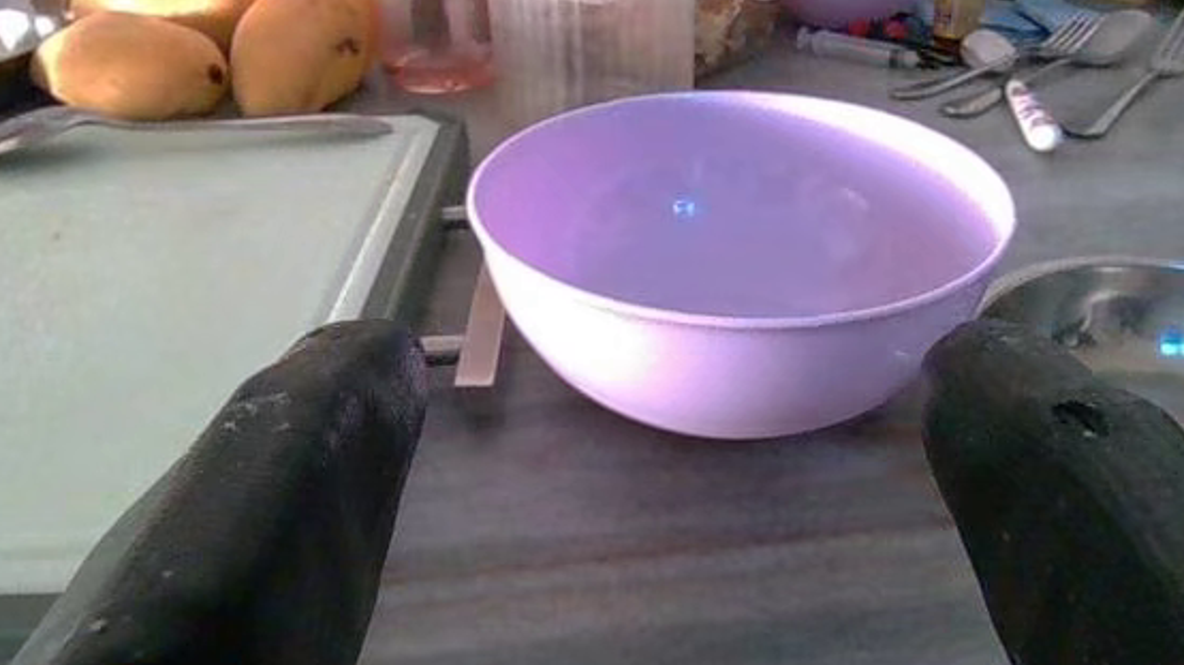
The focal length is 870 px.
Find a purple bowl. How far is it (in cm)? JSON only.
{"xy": [742, 246], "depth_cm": 26.8}
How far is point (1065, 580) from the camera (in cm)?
7.1
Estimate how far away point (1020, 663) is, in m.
0.079
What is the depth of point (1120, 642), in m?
0.064
